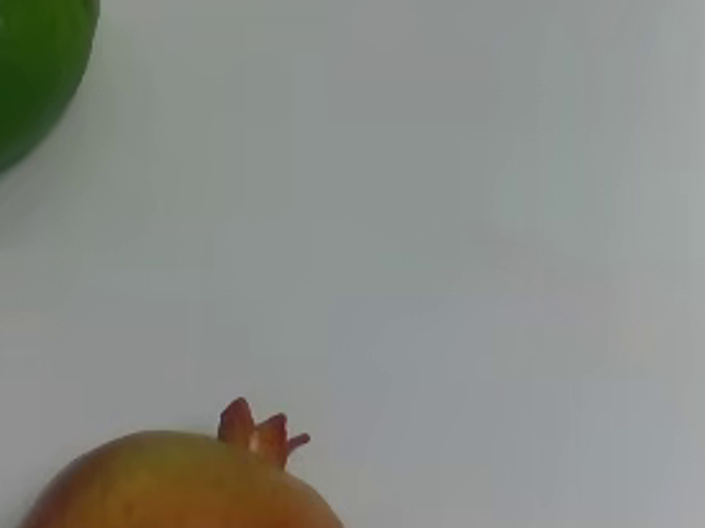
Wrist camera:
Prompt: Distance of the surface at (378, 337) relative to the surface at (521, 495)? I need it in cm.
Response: 5.3cm

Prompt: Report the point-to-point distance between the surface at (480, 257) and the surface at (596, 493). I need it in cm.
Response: 6.7cm

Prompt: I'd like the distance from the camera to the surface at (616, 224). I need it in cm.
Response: 38.6cm

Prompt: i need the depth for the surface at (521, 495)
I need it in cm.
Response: 35.4cm

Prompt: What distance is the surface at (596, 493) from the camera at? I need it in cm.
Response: 35.2cm

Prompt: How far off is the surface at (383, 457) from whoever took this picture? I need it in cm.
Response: 36.2cm

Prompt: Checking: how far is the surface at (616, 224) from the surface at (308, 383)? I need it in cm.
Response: 8.7cm

